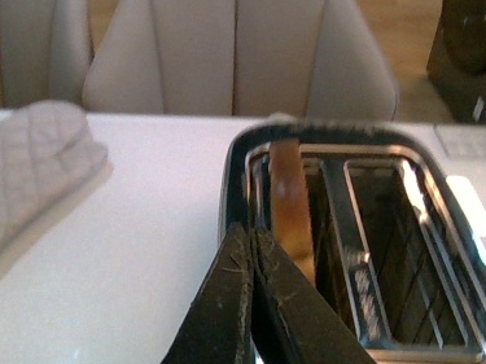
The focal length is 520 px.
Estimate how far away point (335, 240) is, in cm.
31.4
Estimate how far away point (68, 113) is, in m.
0.713
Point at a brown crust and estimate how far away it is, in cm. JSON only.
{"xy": [283, 200], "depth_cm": 29.8}
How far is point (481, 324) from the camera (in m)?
0.262
